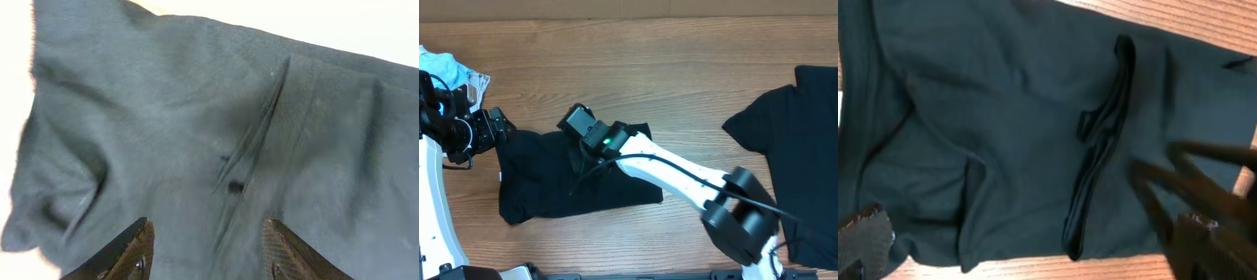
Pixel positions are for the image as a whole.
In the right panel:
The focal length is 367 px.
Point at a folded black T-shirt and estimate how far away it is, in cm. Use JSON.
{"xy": [1008, 115], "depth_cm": 30.5}
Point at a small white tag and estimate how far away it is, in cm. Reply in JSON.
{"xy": [838, 109], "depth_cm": 26.6}
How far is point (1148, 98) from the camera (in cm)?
34.5
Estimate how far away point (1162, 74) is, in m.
0.351
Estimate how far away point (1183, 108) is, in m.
0.358
